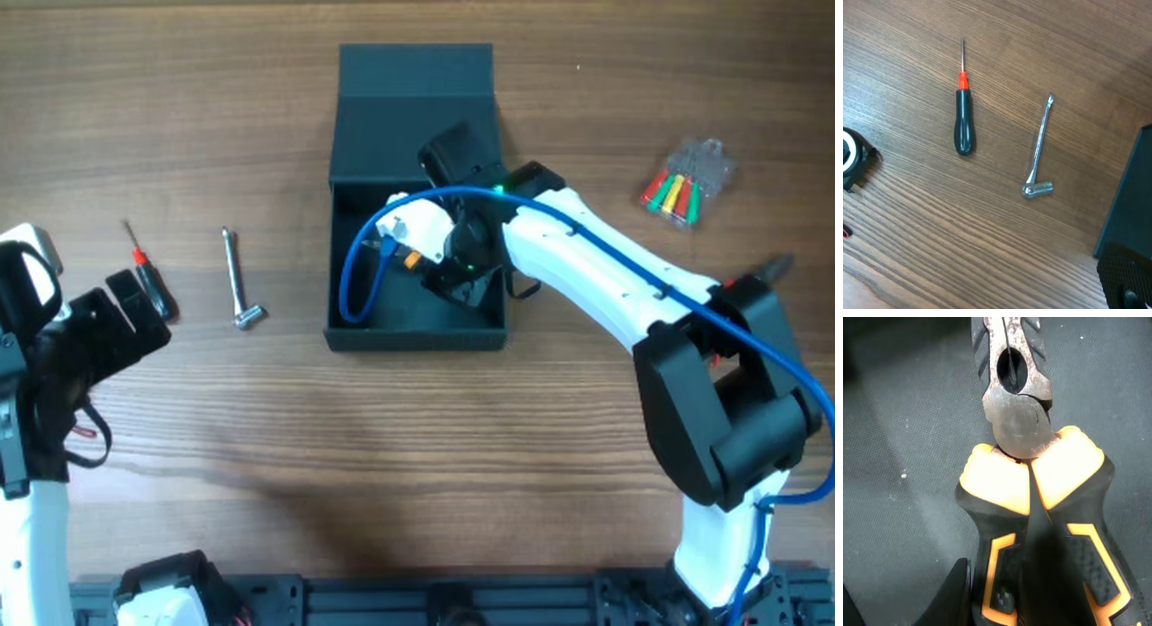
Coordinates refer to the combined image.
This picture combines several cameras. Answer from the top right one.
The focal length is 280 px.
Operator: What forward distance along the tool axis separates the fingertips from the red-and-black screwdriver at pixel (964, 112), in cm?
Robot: Approximately 23.3 centimeters.
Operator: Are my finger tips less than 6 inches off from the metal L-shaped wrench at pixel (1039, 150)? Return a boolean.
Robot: False
